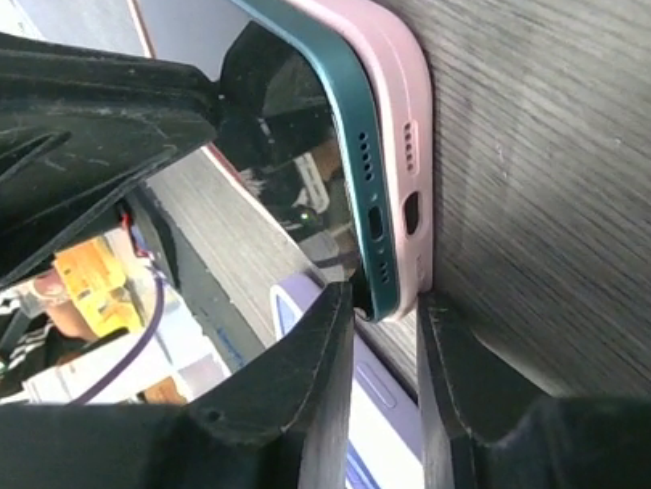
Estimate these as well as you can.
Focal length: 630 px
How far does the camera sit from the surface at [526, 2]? 0.084 m.
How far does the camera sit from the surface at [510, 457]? 0.039 m.
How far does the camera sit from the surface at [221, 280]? 0.361 m.
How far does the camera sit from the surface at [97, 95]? 0.153 m.
